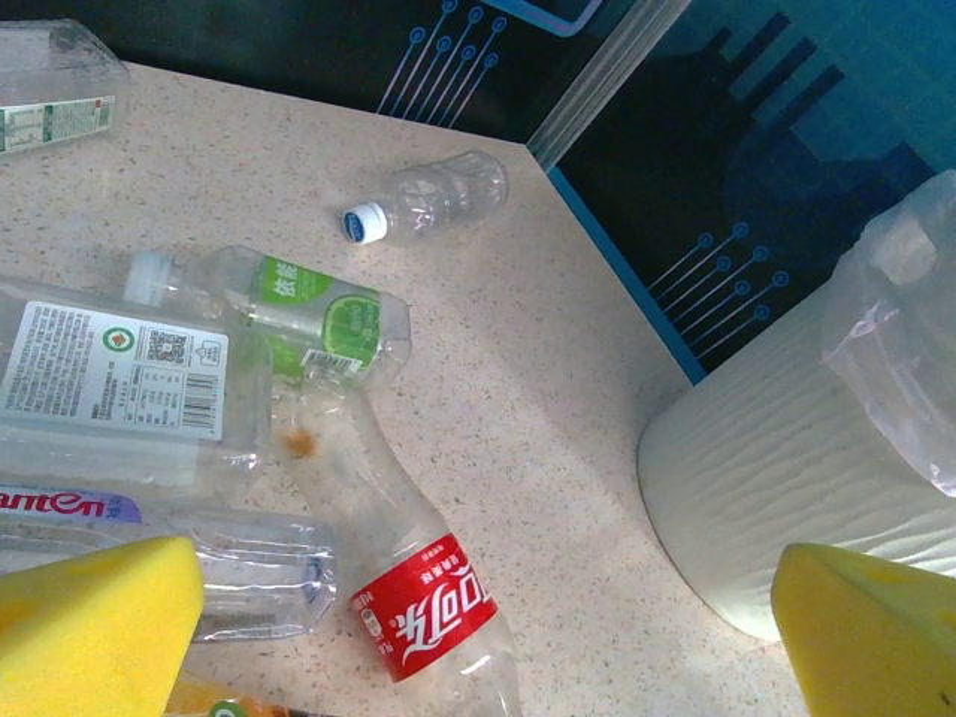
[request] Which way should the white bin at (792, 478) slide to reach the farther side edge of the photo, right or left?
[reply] left
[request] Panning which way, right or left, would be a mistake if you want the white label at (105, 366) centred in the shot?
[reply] right
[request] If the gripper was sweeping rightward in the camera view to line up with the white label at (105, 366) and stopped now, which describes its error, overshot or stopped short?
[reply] overshot
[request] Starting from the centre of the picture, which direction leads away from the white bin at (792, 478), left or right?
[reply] left
